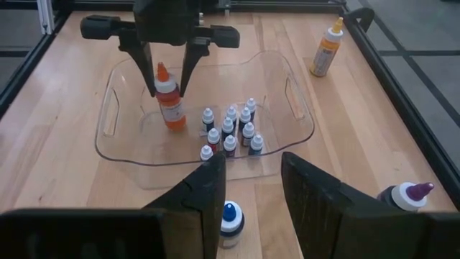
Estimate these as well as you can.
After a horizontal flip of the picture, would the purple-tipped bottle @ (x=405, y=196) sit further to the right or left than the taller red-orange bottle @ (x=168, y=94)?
left

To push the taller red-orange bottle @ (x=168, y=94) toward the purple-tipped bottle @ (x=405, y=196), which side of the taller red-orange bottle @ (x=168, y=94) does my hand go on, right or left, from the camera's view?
left

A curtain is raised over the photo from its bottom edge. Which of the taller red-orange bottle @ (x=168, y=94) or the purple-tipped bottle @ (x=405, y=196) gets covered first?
the purple-tipped bottle

